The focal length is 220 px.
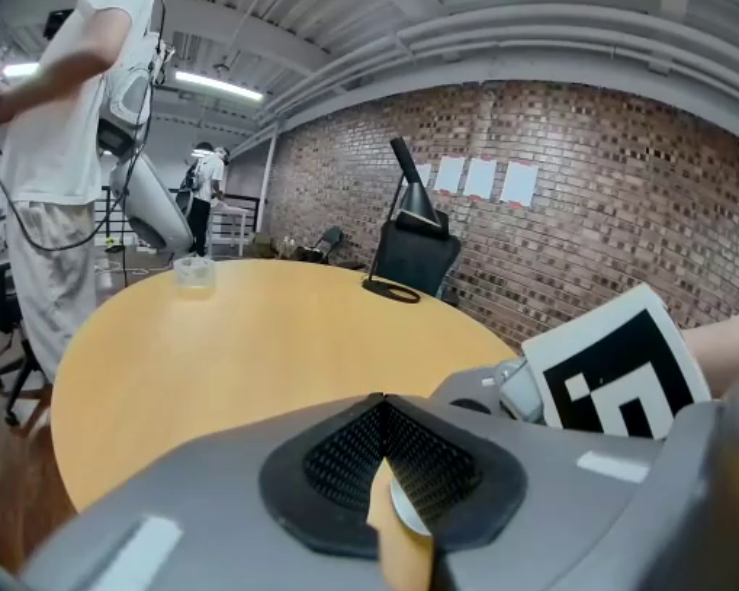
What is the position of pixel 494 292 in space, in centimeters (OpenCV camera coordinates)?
(90.5, -1.8, 144.9)

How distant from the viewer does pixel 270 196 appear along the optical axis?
4110mm

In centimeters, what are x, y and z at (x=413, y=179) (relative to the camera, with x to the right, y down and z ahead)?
(13.8, -37.6, 64.7)

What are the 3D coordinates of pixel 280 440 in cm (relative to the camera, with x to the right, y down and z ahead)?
(-3.2, 5.2, 6.8)

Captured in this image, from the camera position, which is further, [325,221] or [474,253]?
[325,221]

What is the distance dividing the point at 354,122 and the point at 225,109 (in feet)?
10.738

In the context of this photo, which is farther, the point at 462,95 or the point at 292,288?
the point at 462,95

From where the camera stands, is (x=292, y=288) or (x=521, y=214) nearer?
(x=292, y=288)

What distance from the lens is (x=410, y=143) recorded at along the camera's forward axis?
1.817m

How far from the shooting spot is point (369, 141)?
7.149 feet

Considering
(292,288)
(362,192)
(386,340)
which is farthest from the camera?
(362,192)

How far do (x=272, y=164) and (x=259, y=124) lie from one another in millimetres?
981

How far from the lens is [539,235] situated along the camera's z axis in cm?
119.3

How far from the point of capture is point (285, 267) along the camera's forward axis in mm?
818

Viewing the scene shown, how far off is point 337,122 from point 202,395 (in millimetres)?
3436

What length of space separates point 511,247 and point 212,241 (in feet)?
15.445

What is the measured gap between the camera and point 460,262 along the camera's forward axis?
1.607m

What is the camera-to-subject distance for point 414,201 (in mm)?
654

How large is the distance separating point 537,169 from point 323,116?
10.273ft

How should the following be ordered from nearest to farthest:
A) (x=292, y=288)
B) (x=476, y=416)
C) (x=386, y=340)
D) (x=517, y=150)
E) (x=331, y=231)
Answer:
1. (x=476, y=416)
2. (x=386, y=340)
3. (x=292, y=288)
4. (x=517, y=150)
5. (x=331, y=231)

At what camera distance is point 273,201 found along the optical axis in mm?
3988

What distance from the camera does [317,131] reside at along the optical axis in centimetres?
289.3

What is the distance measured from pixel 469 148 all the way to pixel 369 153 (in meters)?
1.183
